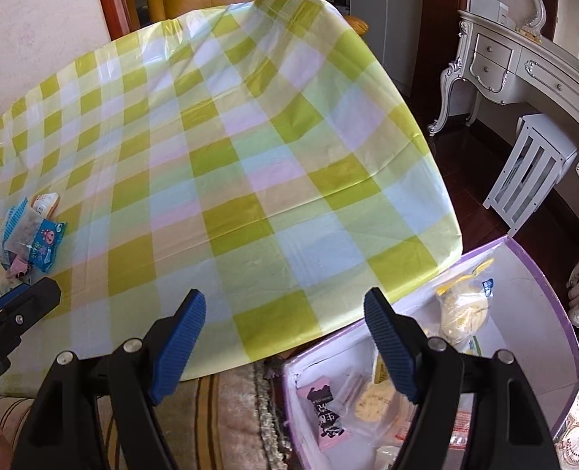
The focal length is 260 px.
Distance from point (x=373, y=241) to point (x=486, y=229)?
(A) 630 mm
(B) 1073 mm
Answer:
B
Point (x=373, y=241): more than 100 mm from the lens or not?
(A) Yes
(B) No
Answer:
A
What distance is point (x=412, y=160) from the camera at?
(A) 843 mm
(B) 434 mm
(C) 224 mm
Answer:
C
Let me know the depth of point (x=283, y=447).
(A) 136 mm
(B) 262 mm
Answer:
A
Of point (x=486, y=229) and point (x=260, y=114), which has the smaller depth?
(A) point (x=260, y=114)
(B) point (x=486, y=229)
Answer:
A
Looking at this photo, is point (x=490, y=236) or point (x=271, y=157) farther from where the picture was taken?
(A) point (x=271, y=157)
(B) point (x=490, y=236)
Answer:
B
